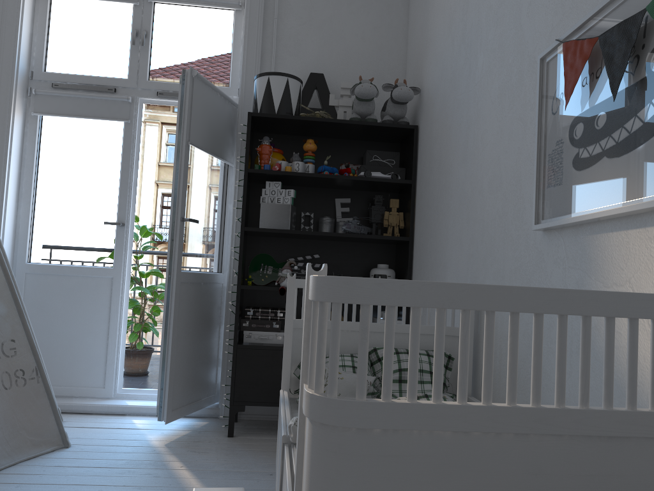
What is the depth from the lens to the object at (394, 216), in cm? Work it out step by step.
Edges: (393, 198), (393, 235)
Real span across the line of sight ≈ 20.4 cm
Apparent span = 235 − 198 = 37 px
Focal length ≈ 570 px
Distance from the camera = focal length × real span / apparent span = 570 × 20.4 / 37 = 314.3 cm
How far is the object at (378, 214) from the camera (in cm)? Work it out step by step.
Edges: (380, 194), (375, 234)
Real span across the line of sight ≈ 22.7 cm
Apparent span = √((380 − 375)² + (234 − 194)²) = 40 px
Distance from the camera = focal length × real span / apparent span = 570 × 22.7 / 40 = 323.5 cm
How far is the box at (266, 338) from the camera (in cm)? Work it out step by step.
Edges: (243, 337), (283, 338)
Real span across the line of sight ≈ 22.1 cm
Apparent span = √((283 − 243)² + (338 − 337)²) = 40 px
Distance from the camera = focal length × real span / apparent span = 570 × 22.1 / 40 = 314.9 cm
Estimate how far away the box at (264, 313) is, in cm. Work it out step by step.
Edges: (244, 313), (284, 315)
Real span across the line of sight ≈ 22.4 cm
Apparent span = √((284 − 244)² + (315 − 313)²) = 40 px
Distance from the camera = focal length × real span / apparent span = 570 × 22.4 / 40 = 319.2 cm
